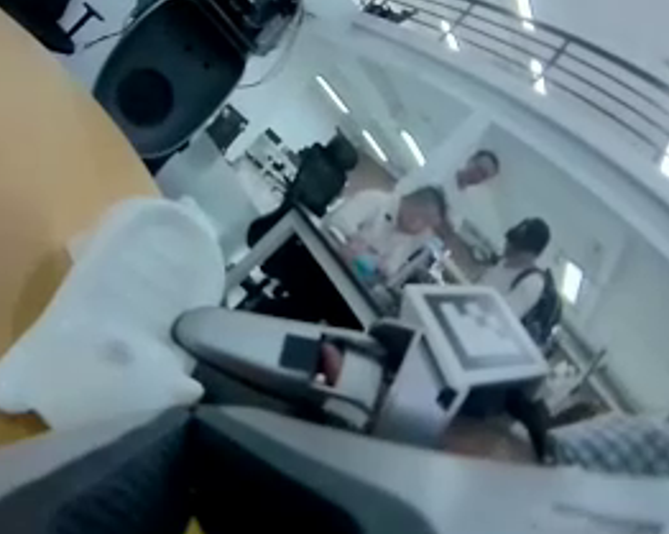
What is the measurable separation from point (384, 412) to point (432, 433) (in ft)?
0.075

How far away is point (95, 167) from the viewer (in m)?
0.292

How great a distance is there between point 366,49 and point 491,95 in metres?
1.392

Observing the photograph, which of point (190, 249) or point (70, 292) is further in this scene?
point (190, 249)

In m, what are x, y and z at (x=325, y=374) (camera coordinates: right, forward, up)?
(-0.003, 0.180, -0.048)

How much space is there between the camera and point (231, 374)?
17.0 cm

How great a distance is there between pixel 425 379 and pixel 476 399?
0.103ft

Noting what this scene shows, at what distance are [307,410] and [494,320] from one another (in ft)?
0.350

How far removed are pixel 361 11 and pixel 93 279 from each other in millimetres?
4663

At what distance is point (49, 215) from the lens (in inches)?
7.62

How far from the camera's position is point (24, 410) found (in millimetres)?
110

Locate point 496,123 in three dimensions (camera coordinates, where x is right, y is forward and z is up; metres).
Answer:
(1.249, 2.910, 1.003)

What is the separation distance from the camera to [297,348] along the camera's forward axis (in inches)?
7.11

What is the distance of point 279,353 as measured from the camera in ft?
0.579

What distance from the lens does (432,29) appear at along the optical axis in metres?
3.764

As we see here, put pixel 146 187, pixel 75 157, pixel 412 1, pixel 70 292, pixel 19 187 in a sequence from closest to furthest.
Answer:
pixel 70 292 < pixel 19 187 < pixel 75 157 < pixel 146 187 < pixel 412 1

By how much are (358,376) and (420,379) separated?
2.7cm

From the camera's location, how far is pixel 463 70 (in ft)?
9.937

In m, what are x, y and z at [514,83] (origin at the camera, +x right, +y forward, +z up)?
(1.422, 2.847, 1.291)

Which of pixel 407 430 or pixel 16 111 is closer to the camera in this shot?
pixel 407 430

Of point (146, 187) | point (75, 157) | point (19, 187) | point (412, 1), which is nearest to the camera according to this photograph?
point (19, 187)

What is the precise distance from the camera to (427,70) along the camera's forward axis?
10.746 feet
